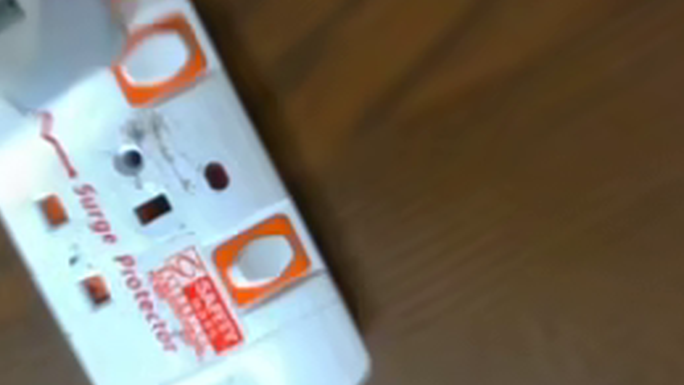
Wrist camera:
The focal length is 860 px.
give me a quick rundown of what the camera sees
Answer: A white power strip lies at an angle on the left side of a brown wood-look surface, with part of it out of frame. It has red printed text and two orange-framed white buttons or switches. The right side of the view is mostly bare surface, and the image is a bit blurry.
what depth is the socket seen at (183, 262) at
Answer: 0.205 m
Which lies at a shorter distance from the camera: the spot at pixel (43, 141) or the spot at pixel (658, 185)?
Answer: The spot at pixel (43, 141)
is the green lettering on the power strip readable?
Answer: The lettering is red, not green, and the larger words are readable.
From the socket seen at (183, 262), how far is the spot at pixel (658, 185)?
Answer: 0.123 m
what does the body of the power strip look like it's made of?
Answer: White plastic
